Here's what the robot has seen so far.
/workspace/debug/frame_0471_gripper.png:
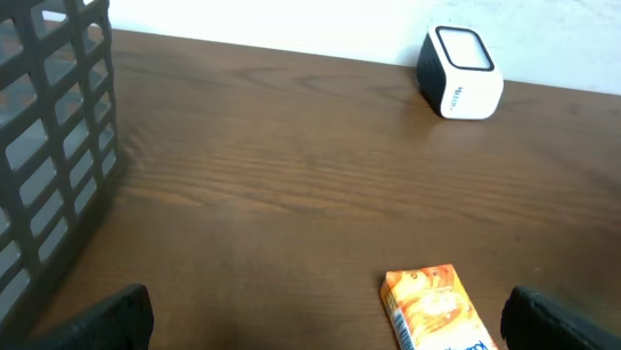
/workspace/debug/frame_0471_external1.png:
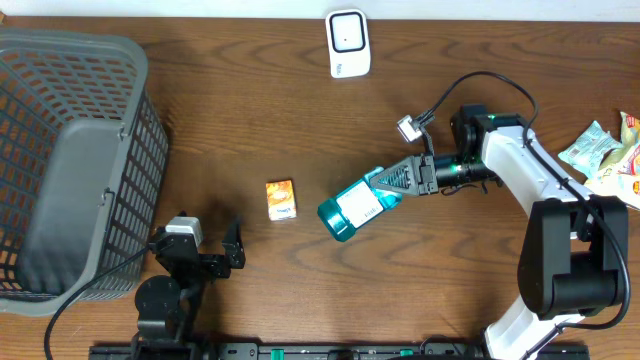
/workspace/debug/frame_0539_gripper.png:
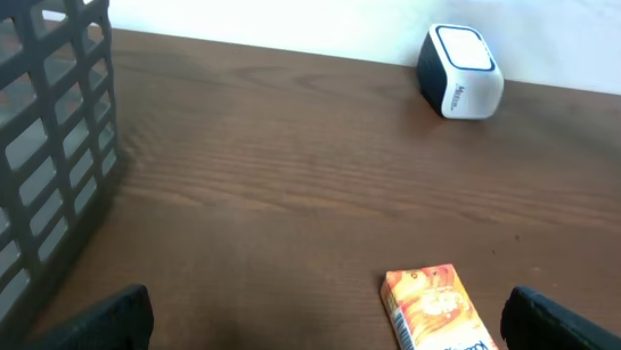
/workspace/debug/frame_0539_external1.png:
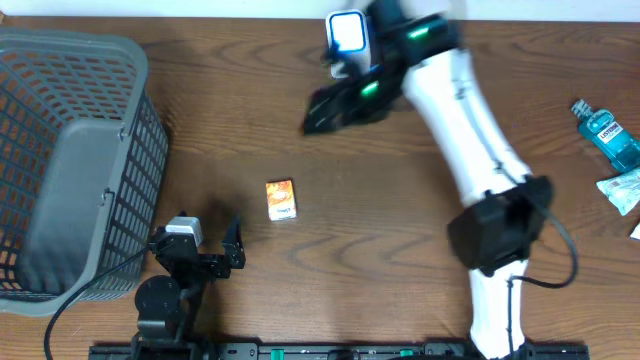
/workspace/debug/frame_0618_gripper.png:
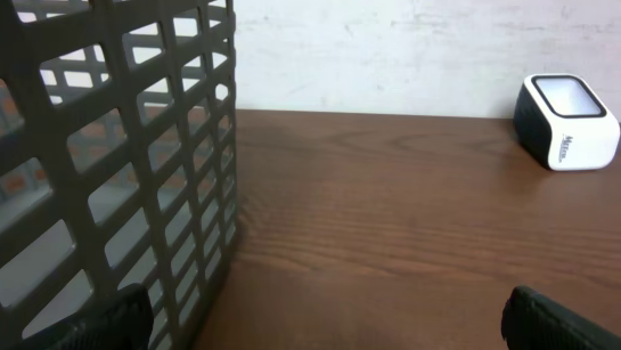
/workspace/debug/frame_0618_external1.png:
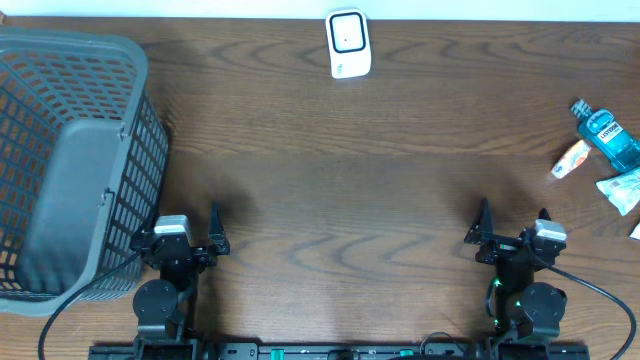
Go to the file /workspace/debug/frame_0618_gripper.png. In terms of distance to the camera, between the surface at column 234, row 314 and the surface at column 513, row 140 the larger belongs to the surface at column 513, row 140.
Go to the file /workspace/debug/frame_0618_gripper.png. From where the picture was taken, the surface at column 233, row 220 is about 0.306 metres away.
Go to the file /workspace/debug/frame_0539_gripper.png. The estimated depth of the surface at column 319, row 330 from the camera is 0.254 metres.
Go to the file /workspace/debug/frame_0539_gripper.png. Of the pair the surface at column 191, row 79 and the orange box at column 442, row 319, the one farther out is the surface at column 191, row 79.
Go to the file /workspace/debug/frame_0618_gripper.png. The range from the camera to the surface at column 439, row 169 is 0.467 metres.
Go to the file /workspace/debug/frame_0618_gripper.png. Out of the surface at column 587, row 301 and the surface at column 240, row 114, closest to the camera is the surface at column 587, row 301.
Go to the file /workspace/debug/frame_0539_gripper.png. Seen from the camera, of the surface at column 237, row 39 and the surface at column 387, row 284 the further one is the surface at column 237, row 39.
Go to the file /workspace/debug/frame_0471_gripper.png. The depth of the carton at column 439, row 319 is 0.242 metres.
